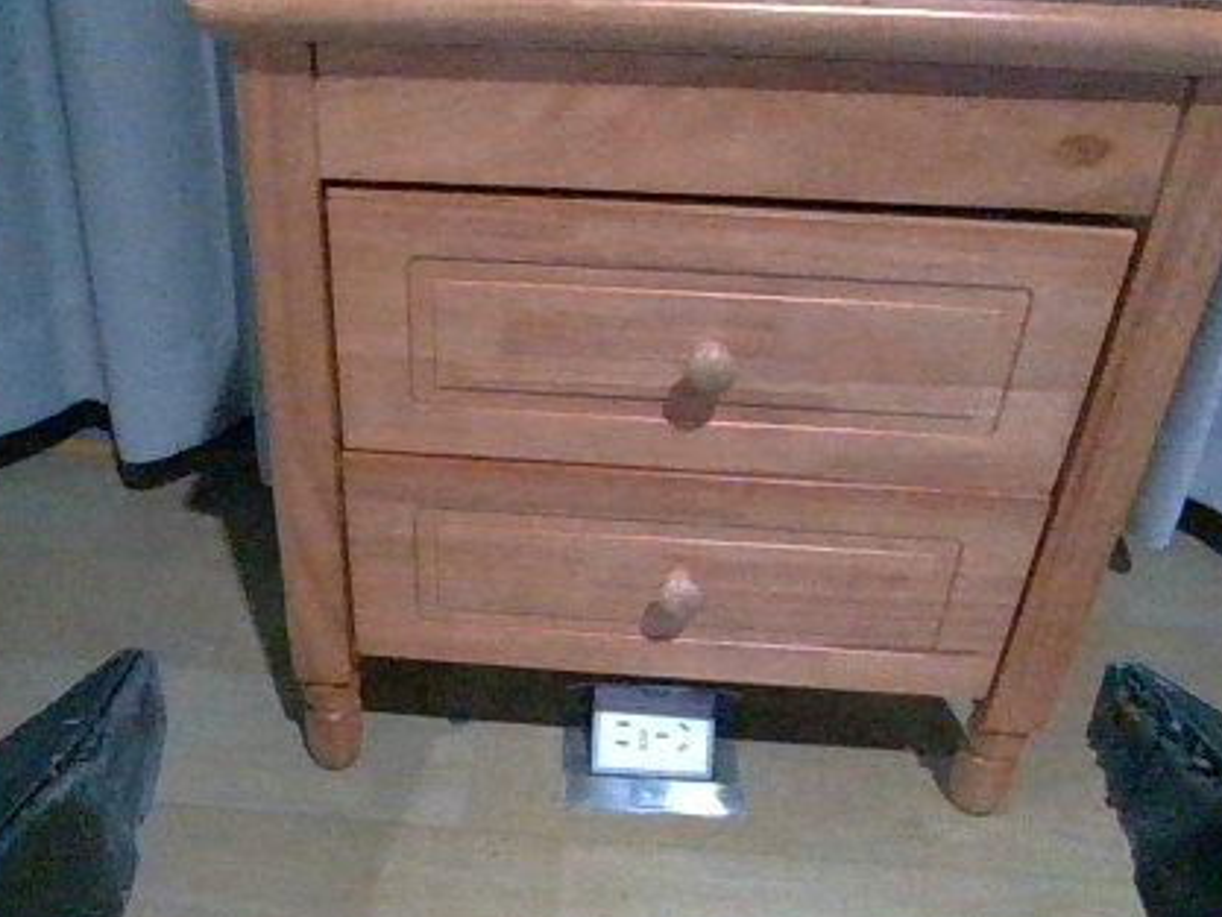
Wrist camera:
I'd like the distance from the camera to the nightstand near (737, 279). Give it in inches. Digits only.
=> 21.1
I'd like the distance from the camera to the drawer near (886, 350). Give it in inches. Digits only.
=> 21.5
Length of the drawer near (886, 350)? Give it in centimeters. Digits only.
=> 35.8
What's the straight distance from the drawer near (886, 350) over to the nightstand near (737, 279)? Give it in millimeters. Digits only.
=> 79
